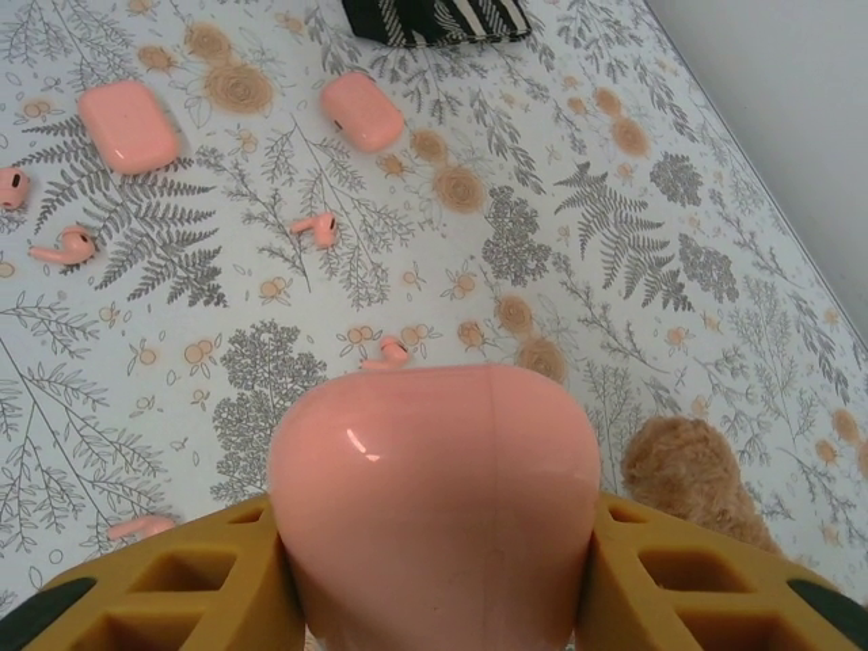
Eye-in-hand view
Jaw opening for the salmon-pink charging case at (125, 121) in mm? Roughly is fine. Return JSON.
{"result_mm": 44}

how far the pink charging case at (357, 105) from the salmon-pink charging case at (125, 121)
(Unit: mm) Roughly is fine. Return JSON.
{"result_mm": 149}

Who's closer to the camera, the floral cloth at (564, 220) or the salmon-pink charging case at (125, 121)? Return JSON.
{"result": "salmon-pink charging case"}

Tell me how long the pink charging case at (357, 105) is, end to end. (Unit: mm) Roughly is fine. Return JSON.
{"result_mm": 60}

